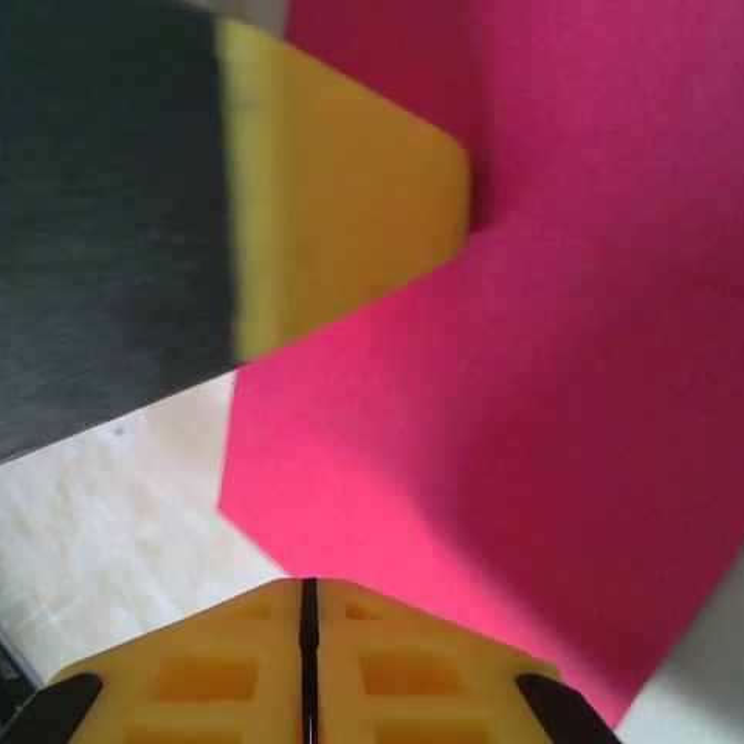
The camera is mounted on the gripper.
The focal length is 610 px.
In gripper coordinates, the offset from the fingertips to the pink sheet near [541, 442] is 3 centimetres to the right, 2 centimetres up and 1 centimetre forward.
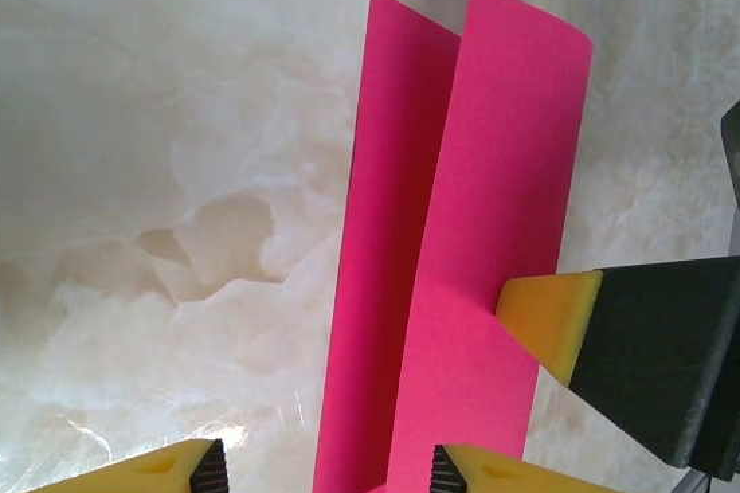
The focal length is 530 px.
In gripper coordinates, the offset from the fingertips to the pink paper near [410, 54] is 3 centimetres to the right, 6 centimetres up and 13 centimetres forward.
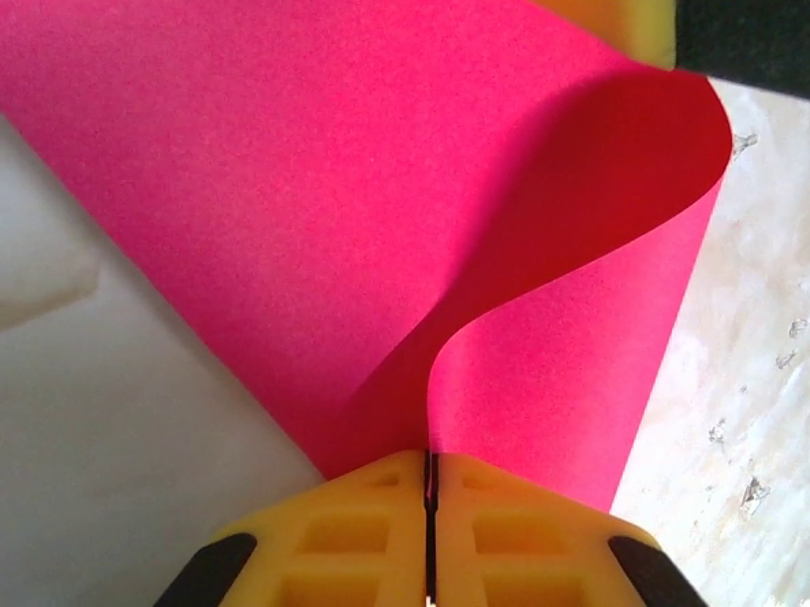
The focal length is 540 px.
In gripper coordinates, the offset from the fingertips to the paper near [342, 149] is 1 centimetre to the left, 6 centimetres up and 1 centimetre forward.
